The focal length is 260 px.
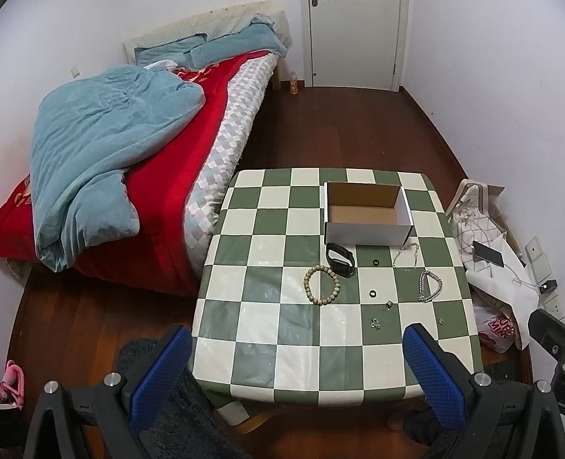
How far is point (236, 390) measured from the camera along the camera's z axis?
373mm

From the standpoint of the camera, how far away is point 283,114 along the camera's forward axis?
1.887 metres

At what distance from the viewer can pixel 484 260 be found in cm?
72.4

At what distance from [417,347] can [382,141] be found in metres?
1.726

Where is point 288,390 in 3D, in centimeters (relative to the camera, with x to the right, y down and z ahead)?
(0.8, 26.8, 36.8)

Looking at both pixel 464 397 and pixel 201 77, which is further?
pixel 201 77

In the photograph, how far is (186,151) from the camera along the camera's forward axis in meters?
0.758

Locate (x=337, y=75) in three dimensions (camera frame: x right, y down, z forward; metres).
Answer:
(0.512, -1.516, 2.137)

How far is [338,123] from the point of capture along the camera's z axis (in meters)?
1.736

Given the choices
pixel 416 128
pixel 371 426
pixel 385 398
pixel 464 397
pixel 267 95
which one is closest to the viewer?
pixel 464 397

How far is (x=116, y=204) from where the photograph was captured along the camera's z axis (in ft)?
1.802

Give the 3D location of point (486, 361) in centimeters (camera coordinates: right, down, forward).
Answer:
(78.8, 49.6, 64.9)

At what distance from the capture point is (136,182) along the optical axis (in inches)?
26.34

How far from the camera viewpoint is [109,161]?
608 mm

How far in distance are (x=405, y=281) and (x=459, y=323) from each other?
14.9cm

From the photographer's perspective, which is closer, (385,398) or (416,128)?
(385,398)

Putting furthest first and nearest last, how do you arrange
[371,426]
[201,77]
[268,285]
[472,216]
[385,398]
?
1. [201,77]
2. [472,216]
3. [371,426]
4. [268,285]
5. [385,398]

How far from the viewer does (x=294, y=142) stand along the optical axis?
160.6 cm

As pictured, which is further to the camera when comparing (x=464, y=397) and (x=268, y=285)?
(x=268, y=285)

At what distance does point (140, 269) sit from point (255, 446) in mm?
684

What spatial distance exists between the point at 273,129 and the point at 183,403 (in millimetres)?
1736

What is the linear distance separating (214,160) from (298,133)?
41.80 inches

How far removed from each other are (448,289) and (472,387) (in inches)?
19.27
